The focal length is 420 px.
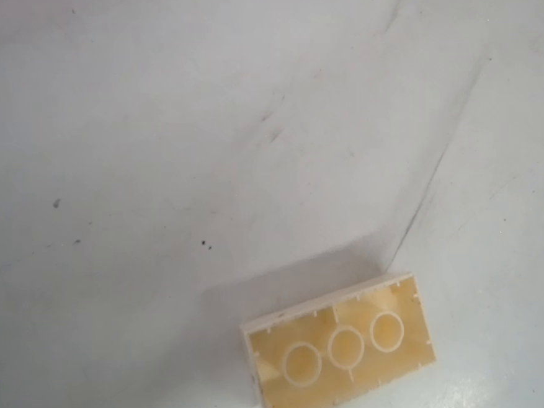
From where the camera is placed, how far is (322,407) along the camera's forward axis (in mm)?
134

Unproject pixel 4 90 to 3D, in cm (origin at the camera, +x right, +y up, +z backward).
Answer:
(-8.9, 3.6, -15.4)

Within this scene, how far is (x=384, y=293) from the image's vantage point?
0.143 metres

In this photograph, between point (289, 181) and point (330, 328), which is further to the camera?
point (289, 181)

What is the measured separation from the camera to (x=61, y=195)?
152 mm

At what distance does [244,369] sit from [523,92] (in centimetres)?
17.6

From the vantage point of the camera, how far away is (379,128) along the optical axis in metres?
0.175

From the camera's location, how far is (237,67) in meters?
0.169

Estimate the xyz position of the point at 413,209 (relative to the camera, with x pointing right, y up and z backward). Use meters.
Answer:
(0.061, -0.002, -0.173)

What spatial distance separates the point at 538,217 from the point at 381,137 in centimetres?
8.6

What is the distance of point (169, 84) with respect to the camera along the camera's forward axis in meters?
0.163

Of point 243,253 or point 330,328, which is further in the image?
point 243,253

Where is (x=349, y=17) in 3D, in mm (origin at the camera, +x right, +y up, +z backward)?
(35, 77, -181)

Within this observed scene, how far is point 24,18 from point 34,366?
11.1 cm

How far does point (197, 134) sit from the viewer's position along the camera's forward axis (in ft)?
0.533

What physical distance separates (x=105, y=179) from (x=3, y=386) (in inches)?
2.67

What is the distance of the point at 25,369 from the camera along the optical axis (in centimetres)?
14.3

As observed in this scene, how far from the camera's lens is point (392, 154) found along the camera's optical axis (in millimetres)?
175

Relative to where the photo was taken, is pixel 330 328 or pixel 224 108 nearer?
pixel 330 328

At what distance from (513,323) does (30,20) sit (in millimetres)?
221

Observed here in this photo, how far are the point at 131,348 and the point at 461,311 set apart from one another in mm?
130
